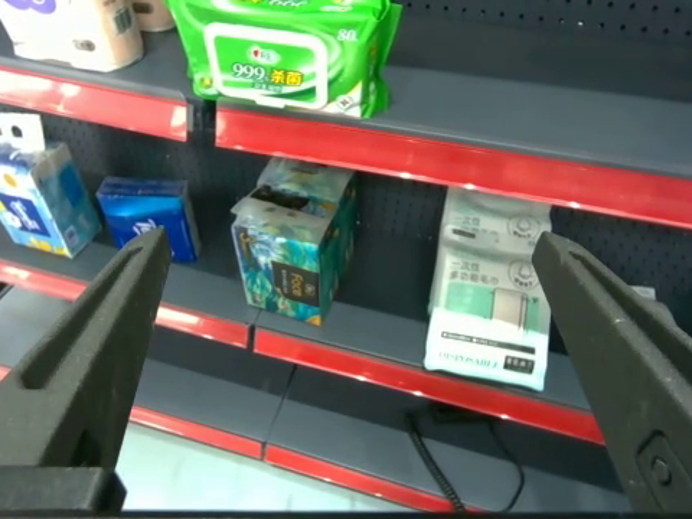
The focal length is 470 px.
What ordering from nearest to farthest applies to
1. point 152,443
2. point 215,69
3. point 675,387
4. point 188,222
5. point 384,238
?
1. point 675,387
2. point 215,69
3. point 188,222
4. point 384,238
5. point 152,443

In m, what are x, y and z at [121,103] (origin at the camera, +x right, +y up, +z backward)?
(-0.242, 0.168, -0.498)

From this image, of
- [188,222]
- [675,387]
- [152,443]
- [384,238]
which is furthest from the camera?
[152,443]

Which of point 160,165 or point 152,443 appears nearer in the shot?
point 160,165

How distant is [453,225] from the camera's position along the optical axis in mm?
804

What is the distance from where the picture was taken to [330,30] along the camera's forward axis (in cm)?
40.2

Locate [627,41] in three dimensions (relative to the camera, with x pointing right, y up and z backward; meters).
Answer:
(0.357, 0.278, -0.627)

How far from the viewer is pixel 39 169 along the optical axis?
72.8 cm

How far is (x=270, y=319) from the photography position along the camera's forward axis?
78.0 cm

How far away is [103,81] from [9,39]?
0.167 metres

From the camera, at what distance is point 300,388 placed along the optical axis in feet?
3.572

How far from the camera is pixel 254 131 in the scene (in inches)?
19.01

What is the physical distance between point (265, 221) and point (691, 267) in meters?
0.735

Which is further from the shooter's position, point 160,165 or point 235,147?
point 160,165

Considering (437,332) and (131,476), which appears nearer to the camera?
(437,332)

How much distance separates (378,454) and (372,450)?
0.015m

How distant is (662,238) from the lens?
826 millimetres

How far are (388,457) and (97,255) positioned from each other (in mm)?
719

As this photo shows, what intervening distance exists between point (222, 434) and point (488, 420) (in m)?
0.596

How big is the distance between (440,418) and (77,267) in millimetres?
821

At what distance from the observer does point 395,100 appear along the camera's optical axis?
495mm

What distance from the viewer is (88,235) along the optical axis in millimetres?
867

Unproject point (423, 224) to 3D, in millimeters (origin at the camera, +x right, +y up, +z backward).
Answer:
(144, 66, -921)
